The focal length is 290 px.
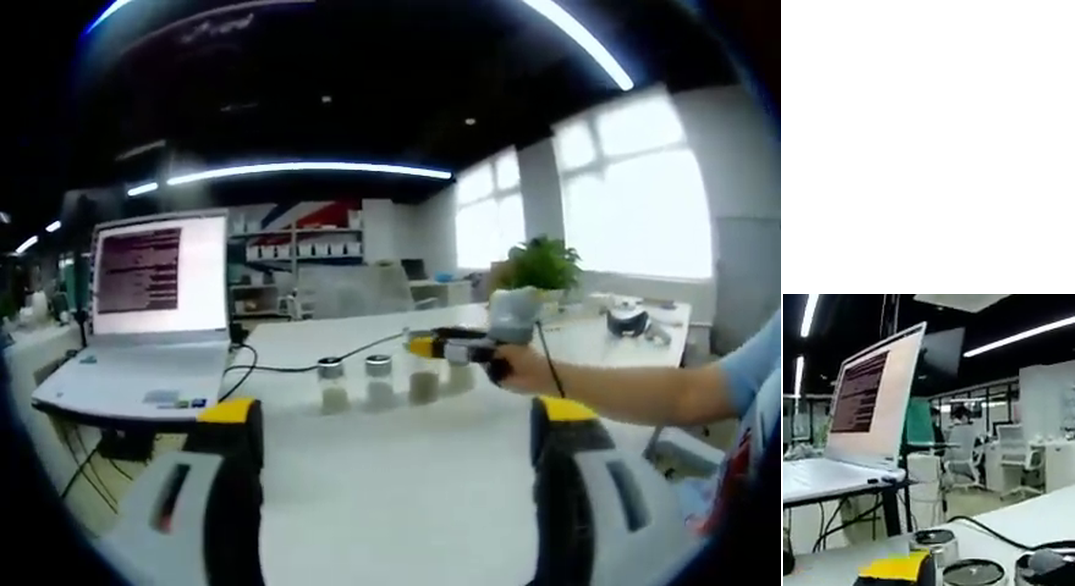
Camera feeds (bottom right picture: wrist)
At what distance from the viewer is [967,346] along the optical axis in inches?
189.89

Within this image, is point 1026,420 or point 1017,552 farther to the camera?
point 1026,420

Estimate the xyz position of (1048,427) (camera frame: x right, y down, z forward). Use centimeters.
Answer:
(217.5, -23.6, 495.4)

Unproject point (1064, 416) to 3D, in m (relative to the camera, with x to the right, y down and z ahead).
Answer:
(2.493, -0.444, 4.895)

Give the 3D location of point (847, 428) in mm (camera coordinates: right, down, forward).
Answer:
(-176, -22, 601)

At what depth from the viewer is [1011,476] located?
372.3cm

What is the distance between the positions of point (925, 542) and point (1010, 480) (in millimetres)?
3665

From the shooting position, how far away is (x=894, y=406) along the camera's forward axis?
18.60 inches

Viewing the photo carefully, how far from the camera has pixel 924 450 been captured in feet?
6.622

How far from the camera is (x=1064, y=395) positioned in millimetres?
4927

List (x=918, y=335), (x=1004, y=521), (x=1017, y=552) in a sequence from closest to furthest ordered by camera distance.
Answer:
(x=1017, y=552) < (x=918, y=335) < (x=1004, y=521)

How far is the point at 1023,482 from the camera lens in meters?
3.633

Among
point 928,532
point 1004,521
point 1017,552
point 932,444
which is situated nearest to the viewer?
point 928,532

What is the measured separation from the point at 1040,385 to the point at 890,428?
516.4 cm

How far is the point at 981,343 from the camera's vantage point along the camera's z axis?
461.2 centimetres

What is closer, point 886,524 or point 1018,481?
point 886,524

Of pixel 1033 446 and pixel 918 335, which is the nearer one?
pixel 918 335

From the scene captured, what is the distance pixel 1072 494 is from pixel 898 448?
52.8cm

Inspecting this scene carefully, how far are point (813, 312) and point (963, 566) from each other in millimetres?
4103

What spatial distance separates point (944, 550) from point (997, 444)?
377.3 cm

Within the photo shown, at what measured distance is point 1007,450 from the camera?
375.2 centimetres

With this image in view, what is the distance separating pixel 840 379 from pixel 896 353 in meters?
0.258

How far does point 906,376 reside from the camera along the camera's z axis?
1.524 feet
